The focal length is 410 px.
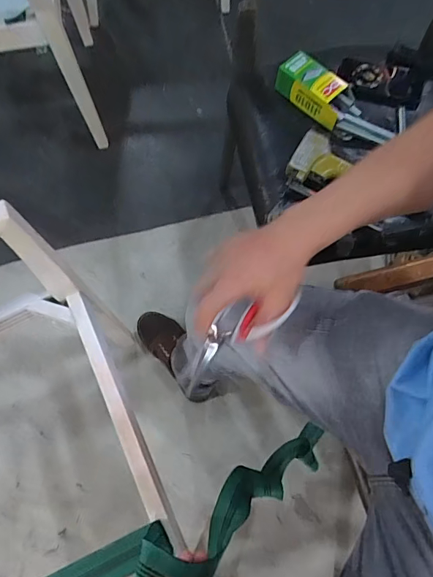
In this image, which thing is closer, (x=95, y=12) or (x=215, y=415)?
(x=215, y=415)

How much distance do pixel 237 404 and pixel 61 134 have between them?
3.332ft

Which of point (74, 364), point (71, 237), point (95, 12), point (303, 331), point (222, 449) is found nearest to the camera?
point (303, 331)

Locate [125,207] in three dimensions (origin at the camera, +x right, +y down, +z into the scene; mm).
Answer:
(-290, -260, 1314)

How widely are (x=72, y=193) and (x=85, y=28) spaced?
0.721 metres

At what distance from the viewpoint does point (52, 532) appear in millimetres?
950

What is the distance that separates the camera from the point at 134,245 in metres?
1.206

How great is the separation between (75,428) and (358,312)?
791mm

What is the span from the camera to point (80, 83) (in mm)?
1145

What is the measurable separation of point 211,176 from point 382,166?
39.55 inches

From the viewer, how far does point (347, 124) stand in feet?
2.458

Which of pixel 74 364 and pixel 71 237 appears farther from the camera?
pixel 71 237

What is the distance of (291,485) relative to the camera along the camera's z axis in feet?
3.211

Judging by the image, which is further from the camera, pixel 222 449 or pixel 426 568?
pixel 222 449

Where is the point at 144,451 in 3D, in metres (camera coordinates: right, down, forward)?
(-0.107, 0.242, 0.614)

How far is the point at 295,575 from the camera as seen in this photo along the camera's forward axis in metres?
0.907

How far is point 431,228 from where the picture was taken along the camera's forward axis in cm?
70.3

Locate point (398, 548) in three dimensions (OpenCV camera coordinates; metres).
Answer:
(0.201, 0.286, 0.454)

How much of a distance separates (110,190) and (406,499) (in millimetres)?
1130

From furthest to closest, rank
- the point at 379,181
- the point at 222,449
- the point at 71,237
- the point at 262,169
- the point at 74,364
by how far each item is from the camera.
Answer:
1. the point at 71,237
2. the point at 74,364
3. the point at 222,449
4. the point at 262,169
5. the point at 379,181

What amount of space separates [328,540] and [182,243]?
2.725ft

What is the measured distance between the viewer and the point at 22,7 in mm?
927

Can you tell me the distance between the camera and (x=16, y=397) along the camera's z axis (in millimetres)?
1078
